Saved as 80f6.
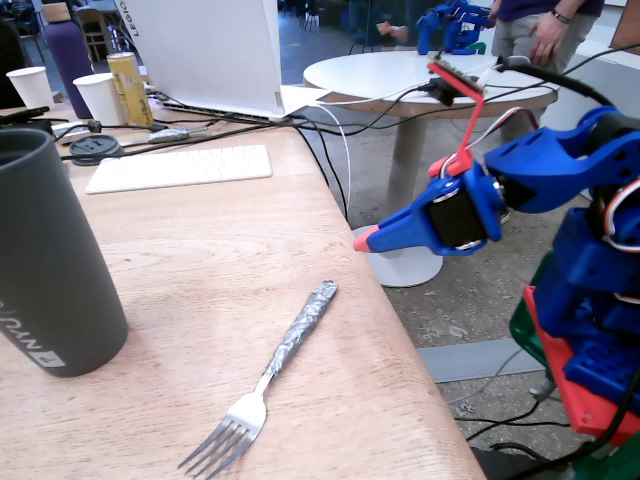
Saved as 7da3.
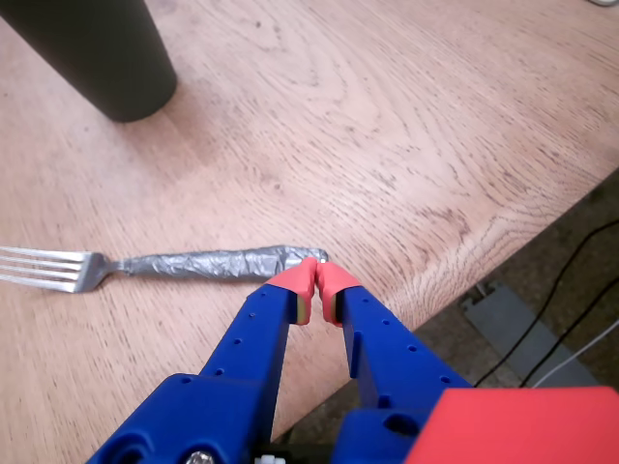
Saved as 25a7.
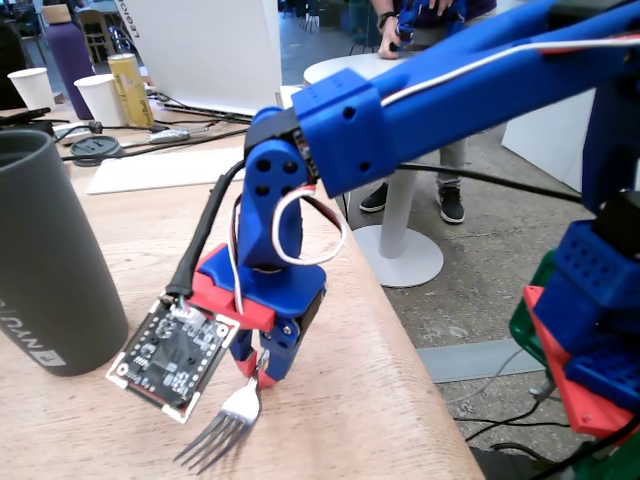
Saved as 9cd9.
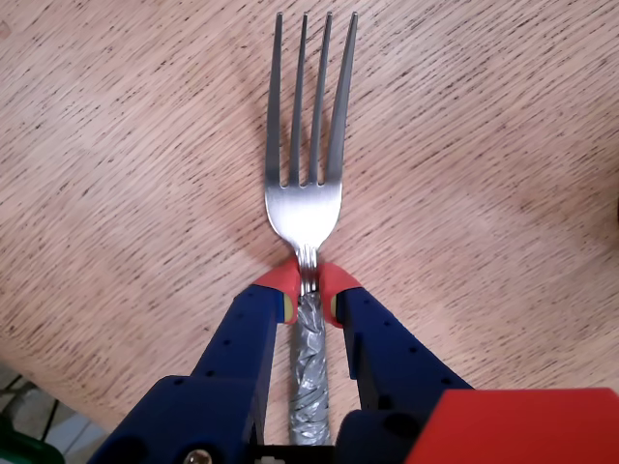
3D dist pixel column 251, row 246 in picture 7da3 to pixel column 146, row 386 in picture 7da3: 7.8 centimetres
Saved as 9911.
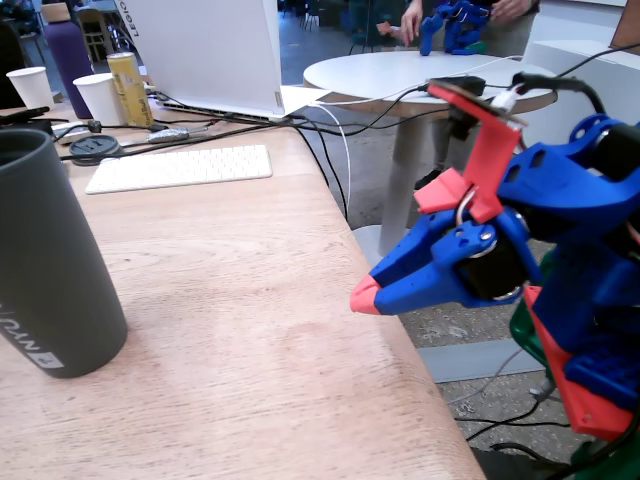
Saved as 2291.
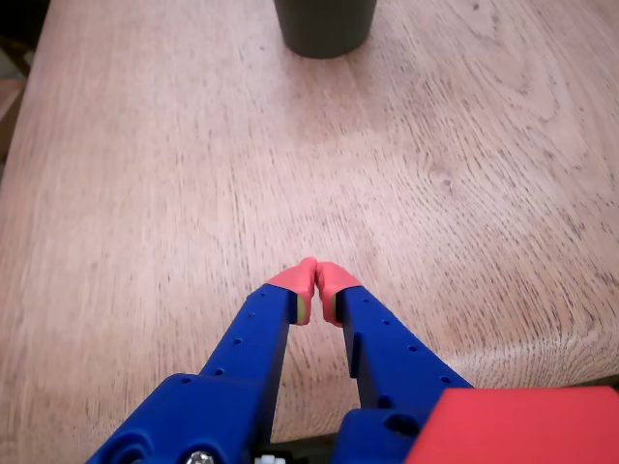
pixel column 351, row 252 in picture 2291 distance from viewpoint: 27.8 centimetres
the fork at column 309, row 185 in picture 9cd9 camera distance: 17.5 centimetres
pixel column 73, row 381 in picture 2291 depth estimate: 24.2 centimetres
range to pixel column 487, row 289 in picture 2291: 26.2 centimetres
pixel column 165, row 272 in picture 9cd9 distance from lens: 18.6 centimetres
